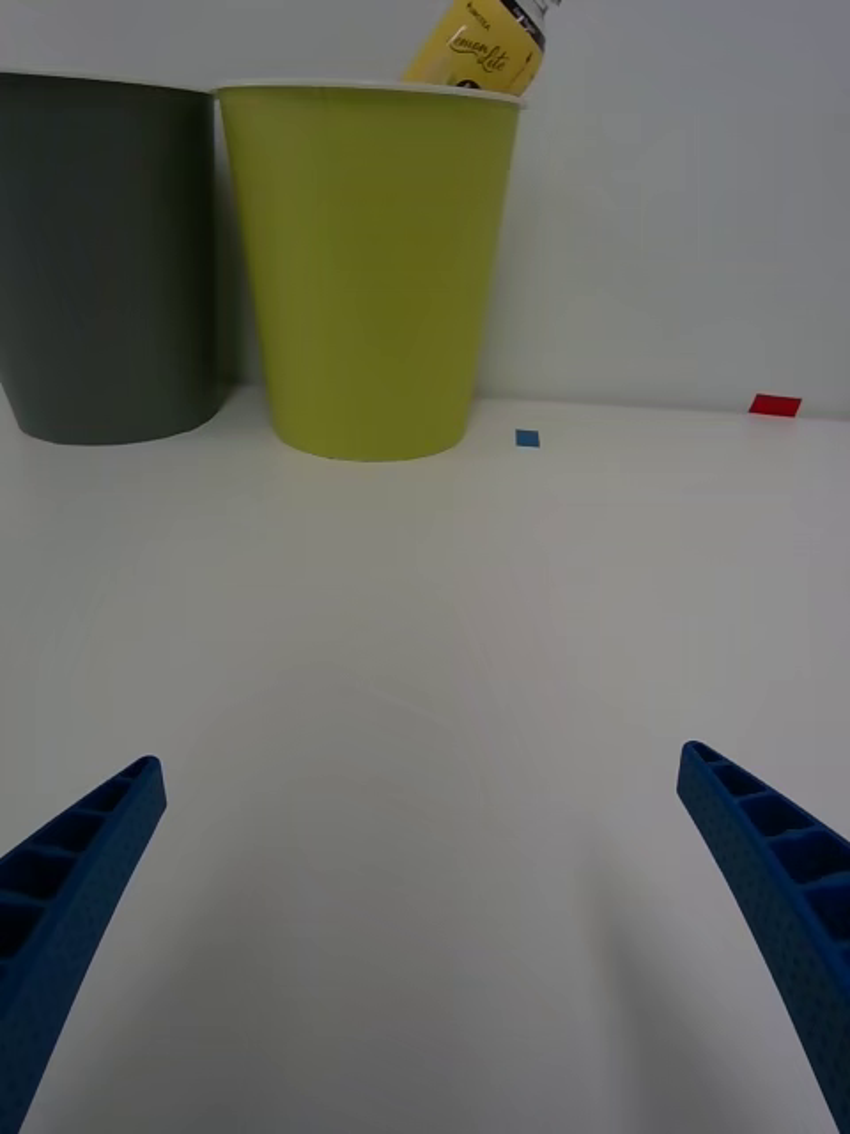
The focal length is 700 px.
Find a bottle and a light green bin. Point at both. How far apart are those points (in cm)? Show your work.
Bottle: at (482, 45), depth ≈ 39.6 cm
Light green bin: at (370, 254), depth ≈ 42.7 cm
Gap in the image plane ≈ 12.6 cm
Depth gap = 42.7 − 39.6 = 3.1 cm
Straight-line distance = √(gap in the image plane² + depth gap²) = √(12.6² + 3.1²) = 13.0 cm
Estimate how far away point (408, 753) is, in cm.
26.7
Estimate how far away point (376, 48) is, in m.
0.52
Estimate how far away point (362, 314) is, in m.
0.45
